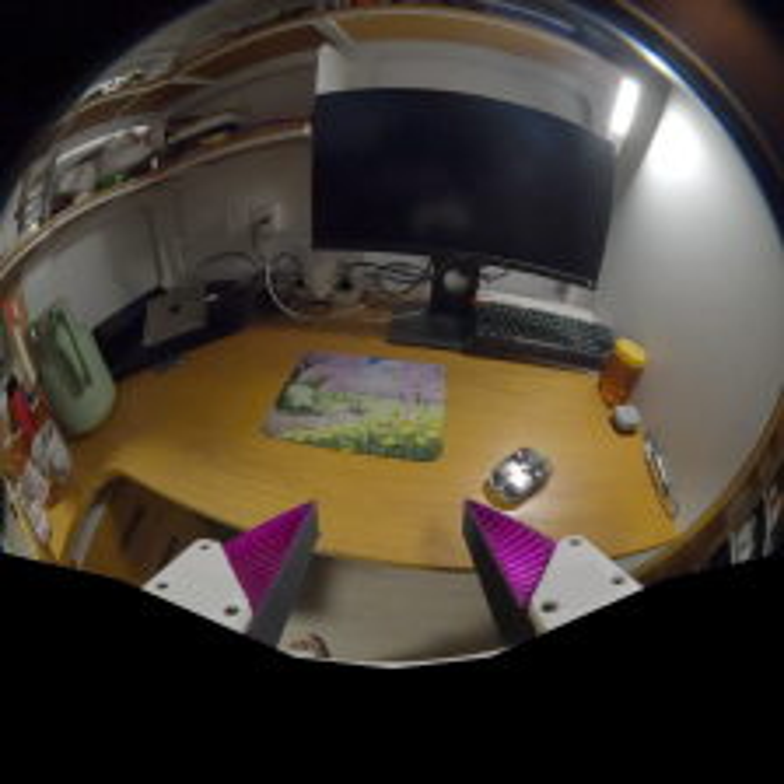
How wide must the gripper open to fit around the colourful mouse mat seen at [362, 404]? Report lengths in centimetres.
Something like 26 cm.
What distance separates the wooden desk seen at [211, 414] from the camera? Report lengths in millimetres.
Estimated at 443 mm.
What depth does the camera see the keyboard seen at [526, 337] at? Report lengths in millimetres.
562 mm from the camera.
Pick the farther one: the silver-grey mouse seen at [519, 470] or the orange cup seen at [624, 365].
The orange cup is deeper.
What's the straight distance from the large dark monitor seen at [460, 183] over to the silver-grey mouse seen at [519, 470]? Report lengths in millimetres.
~454 mm
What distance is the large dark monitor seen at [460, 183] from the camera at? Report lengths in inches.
That's 16 in.
